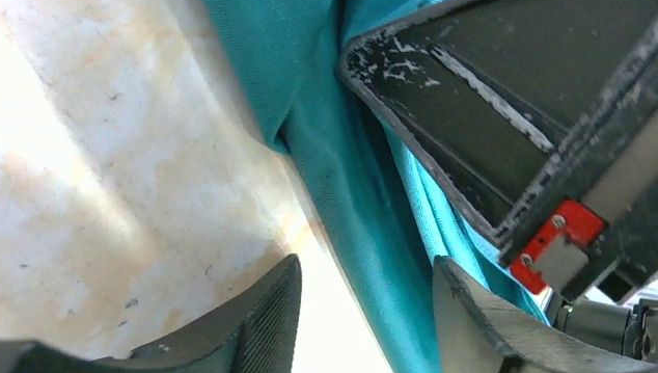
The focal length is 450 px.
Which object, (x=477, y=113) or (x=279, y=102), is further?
(x=279, y=102)

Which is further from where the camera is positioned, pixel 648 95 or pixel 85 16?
pixel 85 16

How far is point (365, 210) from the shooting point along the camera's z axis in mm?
163

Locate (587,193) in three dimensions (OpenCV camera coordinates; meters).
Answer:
(0.046, 0.001, 0.075)

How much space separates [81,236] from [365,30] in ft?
0.33

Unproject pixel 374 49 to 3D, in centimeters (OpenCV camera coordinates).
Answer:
(1.3, -4.0, 13.3)

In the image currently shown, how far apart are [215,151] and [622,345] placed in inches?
16.30

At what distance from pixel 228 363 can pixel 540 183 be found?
0.07 metres

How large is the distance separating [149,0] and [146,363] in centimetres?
8.5

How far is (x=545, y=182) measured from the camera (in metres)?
0.09

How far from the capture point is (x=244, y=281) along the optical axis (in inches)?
5.49

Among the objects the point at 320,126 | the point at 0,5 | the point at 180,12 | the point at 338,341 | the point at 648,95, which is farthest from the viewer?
the point at 338,341

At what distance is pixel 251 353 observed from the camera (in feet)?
0.29

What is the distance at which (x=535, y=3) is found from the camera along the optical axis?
99 millimetres

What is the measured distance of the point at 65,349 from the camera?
0.10 m

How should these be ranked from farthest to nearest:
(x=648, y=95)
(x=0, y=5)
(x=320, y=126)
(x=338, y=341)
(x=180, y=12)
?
1. (x=338, y=341)
2. (x=320, y=126)
3. (x=180, y=12)
4. (x=0, y=5)
5. (x=648, y=95)

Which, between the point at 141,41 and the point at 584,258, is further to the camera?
the point at 141,41

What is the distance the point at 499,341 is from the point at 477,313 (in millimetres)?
16

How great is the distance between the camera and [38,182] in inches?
3.84

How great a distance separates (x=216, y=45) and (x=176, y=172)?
36 millimetres

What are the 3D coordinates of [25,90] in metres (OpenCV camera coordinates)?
(-0.060, -0.019, 0.095)

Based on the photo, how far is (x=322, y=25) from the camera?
141mm

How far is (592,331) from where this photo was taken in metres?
0.39
